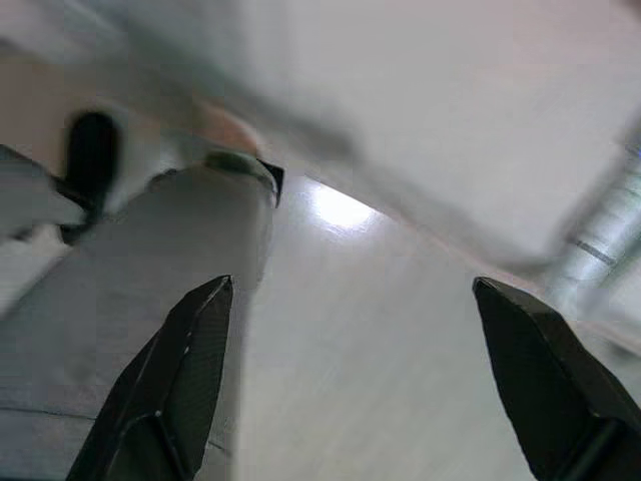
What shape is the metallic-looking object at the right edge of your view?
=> Long and cylindrical
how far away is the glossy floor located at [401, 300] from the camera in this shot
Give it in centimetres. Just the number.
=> 66.8
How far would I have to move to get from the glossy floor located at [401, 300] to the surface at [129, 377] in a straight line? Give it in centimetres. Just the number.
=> 62.8
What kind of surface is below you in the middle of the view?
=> It is a smooth, pale, shiny floor that reflects a bright light.
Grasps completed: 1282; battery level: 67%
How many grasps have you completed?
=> I have completed 1282 grasps.
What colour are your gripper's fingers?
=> My gripper's fingers are black.
